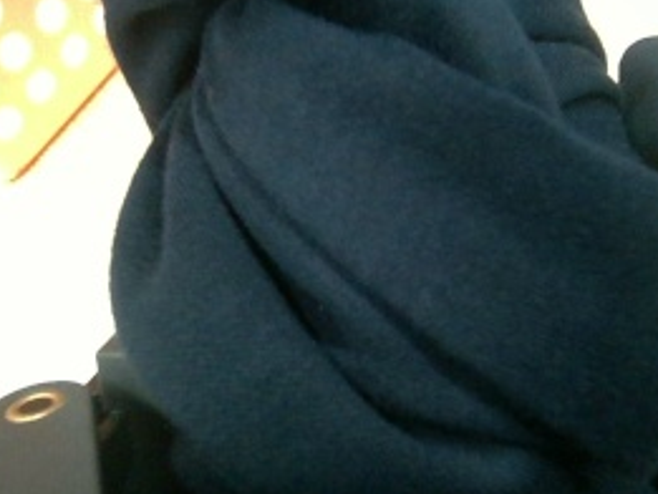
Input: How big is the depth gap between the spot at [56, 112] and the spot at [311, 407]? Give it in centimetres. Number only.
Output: 12.6
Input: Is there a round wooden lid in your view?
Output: No, there isn't one.
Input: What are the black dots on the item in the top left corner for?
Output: The dots are white, not black; they look like a decorative pattern.
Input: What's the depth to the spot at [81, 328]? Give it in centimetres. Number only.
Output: 17.1
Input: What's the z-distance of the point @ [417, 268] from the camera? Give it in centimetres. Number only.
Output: 5.7
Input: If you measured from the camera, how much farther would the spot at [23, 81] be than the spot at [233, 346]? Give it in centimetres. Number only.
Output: 10.3
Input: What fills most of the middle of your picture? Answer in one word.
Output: Fabric
